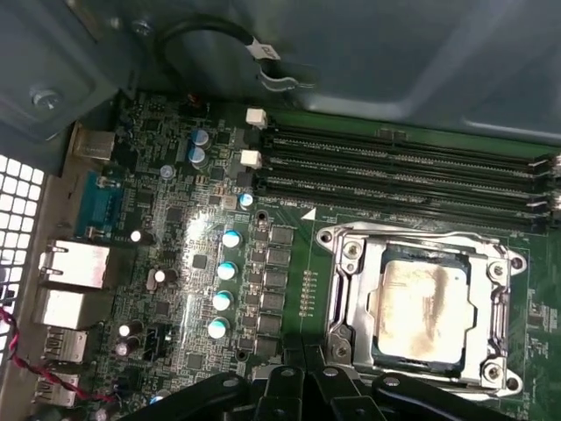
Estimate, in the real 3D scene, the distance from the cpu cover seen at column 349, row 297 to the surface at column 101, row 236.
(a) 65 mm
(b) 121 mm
b
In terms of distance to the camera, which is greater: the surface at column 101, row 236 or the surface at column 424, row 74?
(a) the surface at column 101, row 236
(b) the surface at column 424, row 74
a
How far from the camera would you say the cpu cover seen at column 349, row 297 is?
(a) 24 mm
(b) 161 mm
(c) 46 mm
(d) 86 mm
b
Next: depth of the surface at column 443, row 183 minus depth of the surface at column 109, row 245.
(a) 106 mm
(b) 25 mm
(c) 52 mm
b
